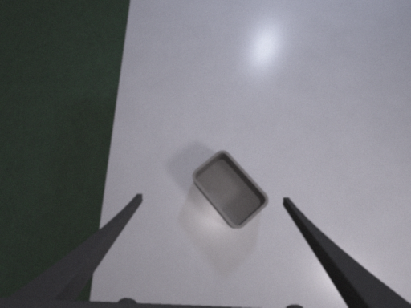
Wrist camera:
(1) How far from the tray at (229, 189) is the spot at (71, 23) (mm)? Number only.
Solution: 1724
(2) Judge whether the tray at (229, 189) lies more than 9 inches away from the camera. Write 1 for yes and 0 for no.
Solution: 1
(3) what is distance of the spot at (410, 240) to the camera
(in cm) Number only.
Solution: 43.0
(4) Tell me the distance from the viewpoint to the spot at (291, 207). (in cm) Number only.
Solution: 12.8
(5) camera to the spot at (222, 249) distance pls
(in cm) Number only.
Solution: 42.9
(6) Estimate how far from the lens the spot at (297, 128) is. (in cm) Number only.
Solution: 50.2
